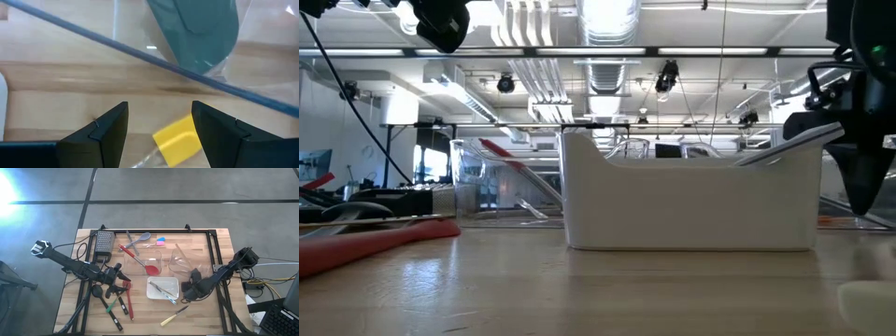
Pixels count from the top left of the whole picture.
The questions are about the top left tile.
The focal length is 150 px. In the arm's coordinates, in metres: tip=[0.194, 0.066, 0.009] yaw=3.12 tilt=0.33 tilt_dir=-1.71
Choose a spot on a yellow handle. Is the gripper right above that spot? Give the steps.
Yellow handle: pixel (177, 137)
Where the gripper would land: (159, 103)
Gap right in the image ≈ 0.016 m
Gap up in the image ≈ -0.030 m
Image right, in the arm's axes = (cos(yaw), sin(yaw)) = (cos(3.12), sin(3.12)) = (-1.000, 0.022)
Image up, in the arm's axes = (-sin(yaw), cos(yaw)) = (-0.022, -1.000)
Move = gap right × image right + gap up × image up = 0.016 × (-1.000, 0.022) + (-0.030) × (-0.022, -1.000) = (-0.015, 0.030) m
New position = tip + move = (0.194, 0.066) + (-0.015, 0.030) = (0.179, 0.096) m
Distance to move = √((-0.015)² + 0.030²) = 0.034 m
Lined up (within 0.02 m)? 0.034 ≥ 0.02, so no
